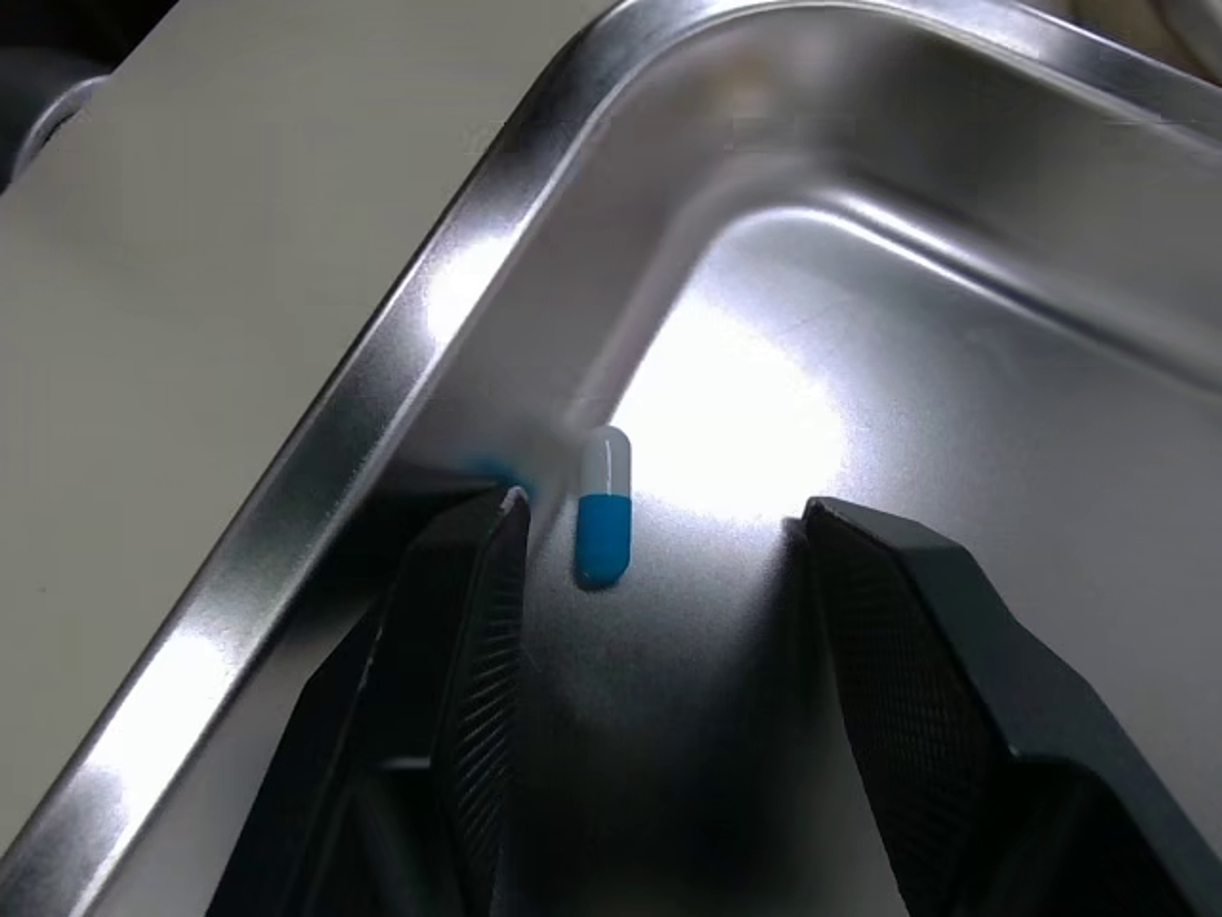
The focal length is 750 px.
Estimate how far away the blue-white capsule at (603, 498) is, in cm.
10.4
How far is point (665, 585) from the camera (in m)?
0.104
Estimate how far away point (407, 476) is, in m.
0.082
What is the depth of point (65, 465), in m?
0.111
